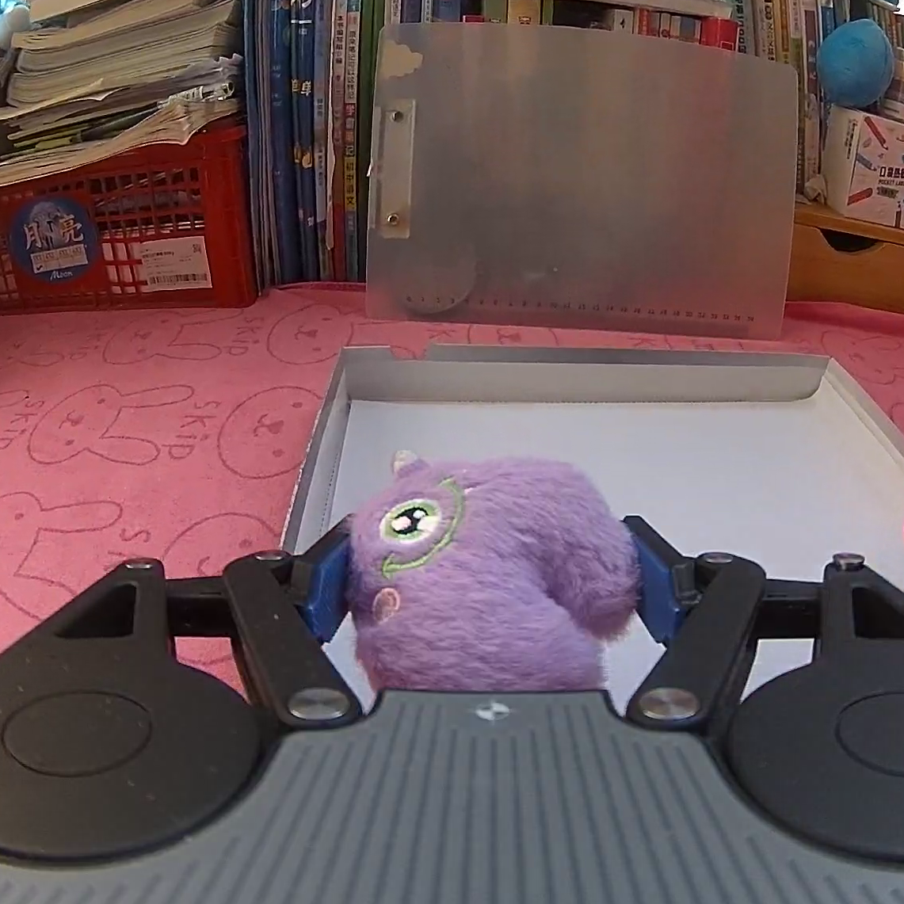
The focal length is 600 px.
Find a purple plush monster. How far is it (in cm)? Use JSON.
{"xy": [487, 566], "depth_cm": 11.3}
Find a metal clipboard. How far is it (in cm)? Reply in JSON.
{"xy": [575, 177], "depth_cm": 39.9}
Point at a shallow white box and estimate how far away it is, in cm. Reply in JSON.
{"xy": [663, 386], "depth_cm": 33.2}
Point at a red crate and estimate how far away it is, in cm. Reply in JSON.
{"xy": [84, 231], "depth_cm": 38.5}
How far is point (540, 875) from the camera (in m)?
0.04
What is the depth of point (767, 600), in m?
0.09
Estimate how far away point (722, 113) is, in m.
0.38
